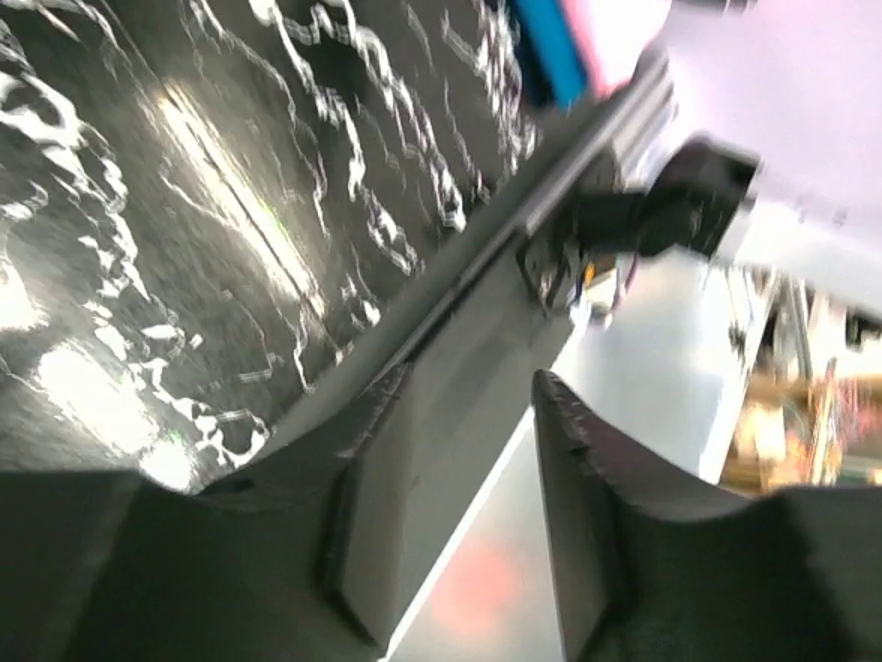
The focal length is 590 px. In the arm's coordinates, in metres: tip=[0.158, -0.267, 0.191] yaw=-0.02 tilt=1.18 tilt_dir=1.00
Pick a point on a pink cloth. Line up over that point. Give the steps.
Pink cloth: pixel (615, 9)
Spot straight below the gripper: (161, 357)
Gap right in the picture ≈ 0.320 m
Gap up in the picture ≈ 0.281 m
Picture right, in the arm's axes = (cos(yaw), sin(yaw)) = (cos(-0.02), sin(-0.02)) = (1.000, -0.020)
Picture up, in the arm's axes = (-sin(yaw), cos(yaw)) = (0.020, 1.000)
Move = gap right * picture right + gap up * picture up = 0.320 * (1.000, -0.020) + 0.281 * (0.020, 1.000) = (0.326, 0.275) m
New position = tip + move = (0.158, -0.267) + (0.326, 0.275) = (0.484, 0.008) m
Distance to move = sqrt(0.326^2 + 0.275^2) = 0.426 m
Lined up already (within 0.02 m)? 0.426 >= 0.02, so no
